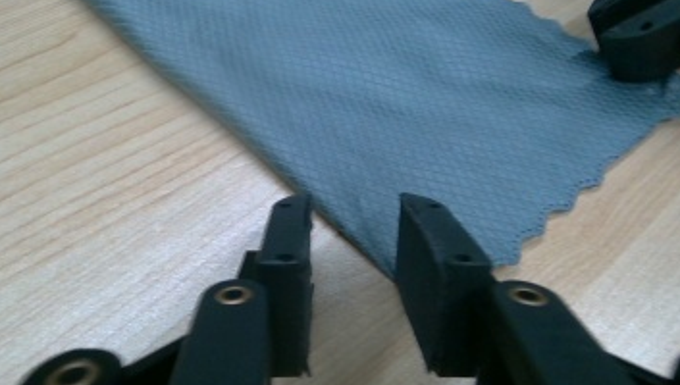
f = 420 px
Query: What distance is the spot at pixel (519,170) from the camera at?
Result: 0.131 meters.
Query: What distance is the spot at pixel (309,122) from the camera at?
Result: 0.134 meters.
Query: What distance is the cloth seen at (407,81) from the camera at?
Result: 0.137 meters.
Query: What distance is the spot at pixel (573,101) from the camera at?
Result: 0.148 meters.
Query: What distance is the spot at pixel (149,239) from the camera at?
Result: 0.112 meters.
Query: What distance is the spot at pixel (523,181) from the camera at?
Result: 0.129 meters.
